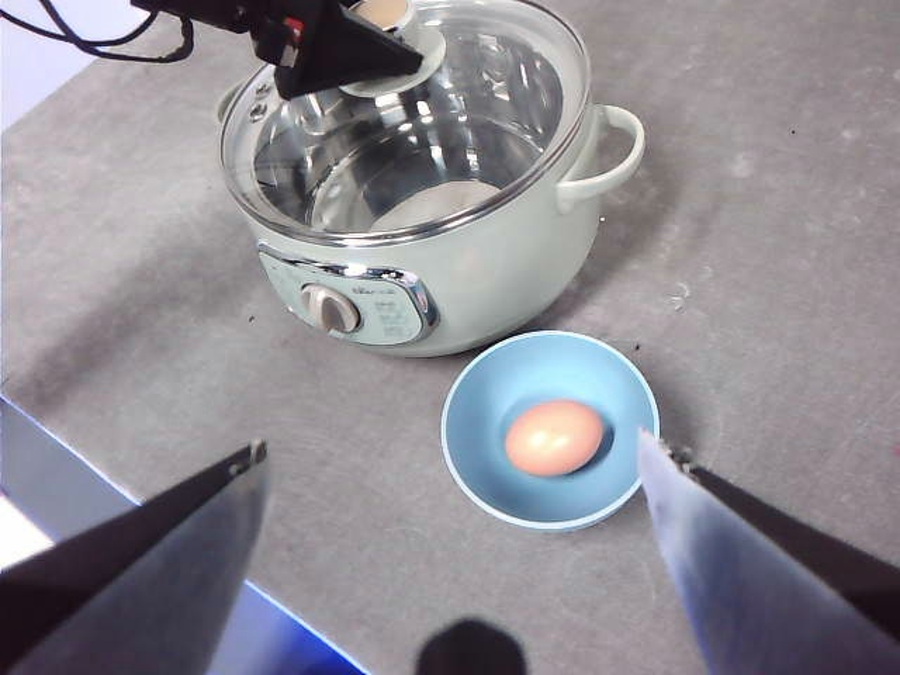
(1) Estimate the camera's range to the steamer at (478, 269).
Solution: 36.5 cm
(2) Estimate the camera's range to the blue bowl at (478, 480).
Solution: 36.3 cm
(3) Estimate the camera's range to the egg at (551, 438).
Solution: 36.5 cm
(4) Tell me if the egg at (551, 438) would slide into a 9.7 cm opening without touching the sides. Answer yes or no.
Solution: yes
